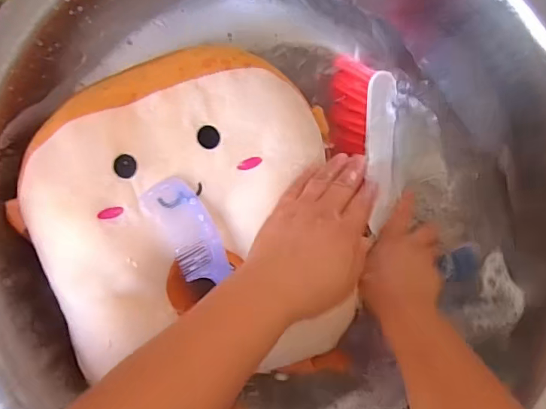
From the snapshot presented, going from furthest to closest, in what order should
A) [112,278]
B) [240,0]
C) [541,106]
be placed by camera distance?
[240,0] > [541,106] > [112,278]

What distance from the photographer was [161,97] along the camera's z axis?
1.278 feet

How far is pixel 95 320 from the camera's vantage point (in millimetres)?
389

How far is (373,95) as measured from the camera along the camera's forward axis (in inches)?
18.47

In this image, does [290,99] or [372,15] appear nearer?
[290,99]

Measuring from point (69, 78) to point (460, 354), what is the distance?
42.1cm

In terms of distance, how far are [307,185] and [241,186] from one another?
58 millimetres

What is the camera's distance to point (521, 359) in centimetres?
45.8

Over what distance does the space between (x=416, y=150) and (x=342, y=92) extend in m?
0.110

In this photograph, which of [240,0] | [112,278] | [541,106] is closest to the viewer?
[112,278]

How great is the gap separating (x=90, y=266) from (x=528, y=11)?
425 mm

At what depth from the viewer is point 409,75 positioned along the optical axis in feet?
1.709

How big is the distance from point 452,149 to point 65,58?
1.391 ft

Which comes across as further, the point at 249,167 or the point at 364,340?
the point at 364,340

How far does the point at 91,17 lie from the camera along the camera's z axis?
42.8cm

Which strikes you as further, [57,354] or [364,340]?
[364,340]

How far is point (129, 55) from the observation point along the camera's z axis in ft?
1.589

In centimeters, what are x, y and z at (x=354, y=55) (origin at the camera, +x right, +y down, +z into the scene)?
(8.7, -16.0, 50.4)

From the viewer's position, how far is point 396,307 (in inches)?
16.02

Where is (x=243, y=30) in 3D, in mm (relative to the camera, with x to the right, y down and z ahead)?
(-31, -183, 493)

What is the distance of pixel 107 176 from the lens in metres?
0.374

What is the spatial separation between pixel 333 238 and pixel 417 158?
0.233 m

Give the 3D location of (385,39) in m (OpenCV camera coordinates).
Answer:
(0.123, -0.182, 0.519)
